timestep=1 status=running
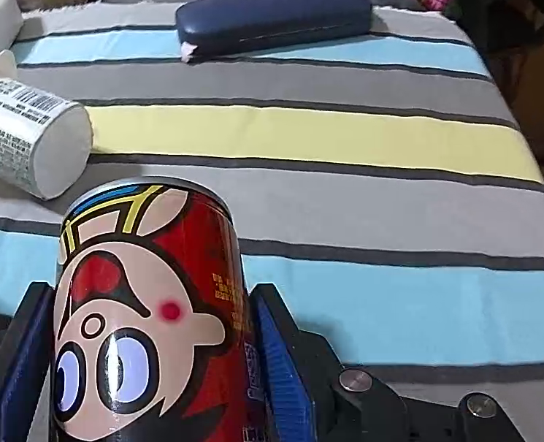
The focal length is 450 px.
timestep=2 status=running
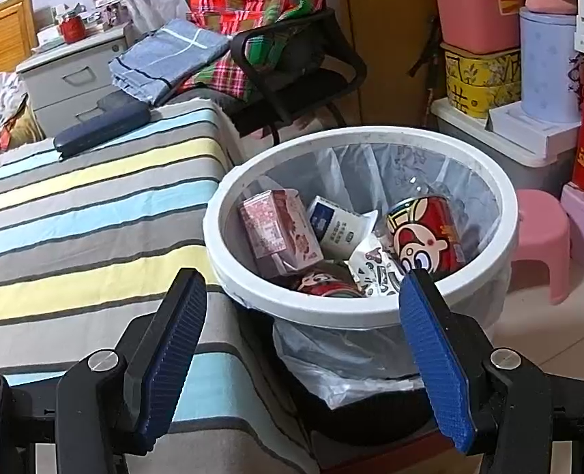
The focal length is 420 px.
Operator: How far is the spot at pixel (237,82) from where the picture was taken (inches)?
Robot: 29.1 in
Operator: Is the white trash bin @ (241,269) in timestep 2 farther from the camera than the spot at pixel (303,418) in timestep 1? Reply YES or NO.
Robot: YES
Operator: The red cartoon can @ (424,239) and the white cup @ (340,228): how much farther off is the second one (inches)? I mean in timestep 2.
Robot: 4.1 in
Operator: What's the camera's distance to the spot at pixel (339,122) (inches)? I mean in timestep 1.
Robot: 9.5 in
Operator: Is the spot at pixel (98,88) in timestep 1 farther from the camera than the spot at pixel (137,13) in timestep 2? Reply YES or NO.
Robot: NO
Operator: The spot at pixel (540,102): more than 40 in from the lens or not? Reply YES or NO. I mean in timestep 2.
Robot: NO
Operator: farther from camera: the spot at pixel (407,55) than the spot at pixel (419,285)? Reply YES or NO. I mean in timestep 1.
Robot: YES
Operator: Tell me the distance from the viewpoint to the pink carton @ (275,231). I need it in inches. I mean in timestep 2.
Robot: 13.1 in
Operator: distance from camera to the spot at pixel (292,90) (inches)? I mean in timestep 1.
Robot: 10.3 in
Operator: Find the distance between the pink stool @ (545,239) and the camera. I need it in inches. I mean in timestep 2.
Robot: 27.4 in
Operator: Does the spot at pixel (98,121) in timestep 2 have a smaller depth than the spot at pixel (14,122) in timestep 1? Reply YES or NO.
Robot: NO
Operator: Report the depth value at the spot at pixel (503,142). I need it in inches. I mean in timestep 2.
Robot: 33.4 in
